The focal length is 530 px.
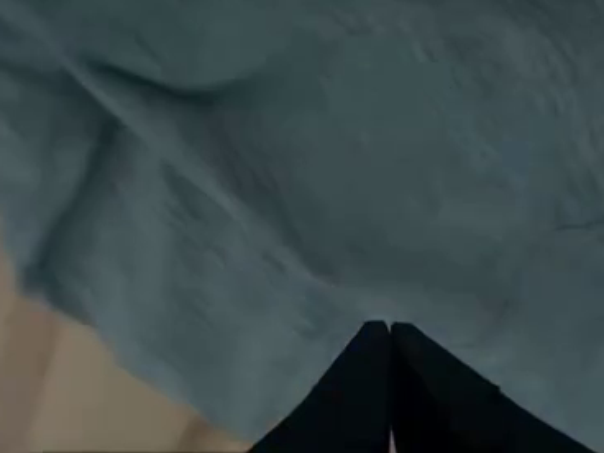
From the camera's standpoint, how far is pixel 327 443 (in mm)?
58

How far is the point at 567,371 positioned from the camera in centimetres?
14.3

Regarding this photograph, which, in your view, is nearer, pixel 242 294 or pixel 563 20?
pixel 563 20

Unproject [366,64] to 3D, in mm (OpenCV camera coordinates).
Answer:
(16, -40, 134)

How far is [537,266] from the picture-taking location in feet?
0.45

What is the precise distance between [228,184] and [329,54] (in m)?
0.04

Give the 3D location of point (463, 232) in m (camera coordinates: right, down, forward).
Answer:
(0.044, 0.002, 0.140)

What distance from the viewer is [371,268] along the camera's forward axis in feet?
0.49

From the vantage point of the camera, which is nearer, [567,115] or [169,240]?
[567,115]

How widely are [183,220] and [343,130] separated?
0.06m

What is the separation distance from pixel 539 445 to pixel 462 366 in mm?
25

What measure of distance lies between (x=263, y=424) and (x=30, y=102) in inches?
4.75

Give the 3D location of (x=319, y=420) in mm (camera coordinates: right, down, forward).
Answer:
(2, 24, 64)

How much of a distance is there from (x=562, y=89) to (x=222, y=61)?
85 mm

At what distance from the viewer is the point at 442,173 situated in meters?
0.14

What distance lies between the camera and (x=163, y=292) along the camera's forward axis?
0.17 metres

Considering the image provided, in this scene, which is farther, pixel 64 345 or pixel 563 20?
pixel 64 345

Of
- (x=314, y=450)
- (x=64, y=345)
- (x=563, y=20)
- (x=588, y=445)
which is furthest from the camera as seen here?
(x=64, y=345)

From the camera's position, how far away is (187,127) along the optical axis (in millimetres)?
150

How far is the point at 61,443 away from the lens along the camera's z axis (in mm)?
199

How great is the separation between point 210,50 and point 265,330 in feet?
0.27

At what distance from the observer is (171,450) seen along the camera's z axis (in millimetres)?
189

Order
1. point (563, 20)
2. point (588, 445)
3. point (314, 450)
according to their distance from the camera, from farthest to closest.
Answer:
point (588, 445)
point (563, 20)
point (314, 450)
